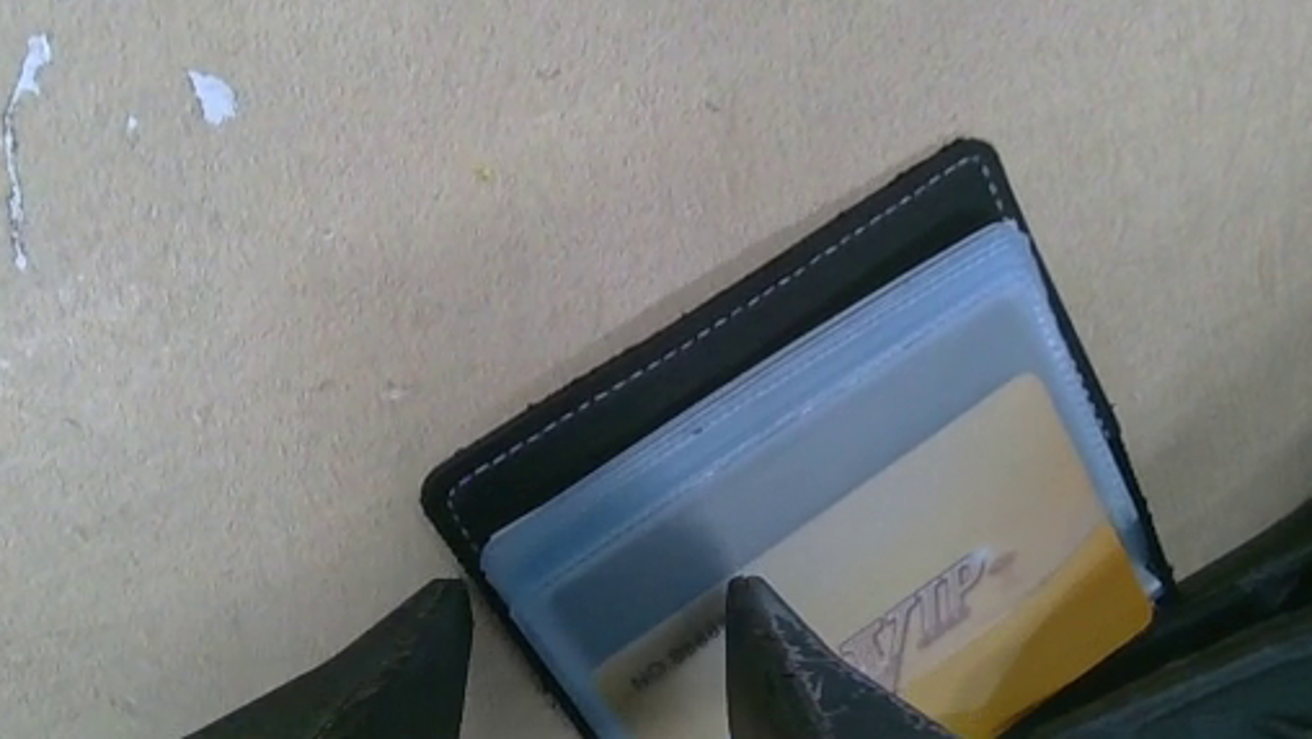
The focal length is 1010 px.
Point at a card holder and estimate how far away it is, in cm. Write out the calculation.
Pixel: (900, 352)
Edge pixels: (577, 721), (1089, 366)
Apparent span = √((1089 − 577)² + (721 − 366)²) = 623 px
Physical span ≈ 10.2 cm
Distance = focal length × physical span / apparent span = 1010 × 10.2 / 623 = 16.5 cm
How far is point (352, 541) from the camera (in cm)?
15.0
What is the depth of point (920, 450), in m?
0.16
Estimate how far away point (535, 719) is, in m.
0.16
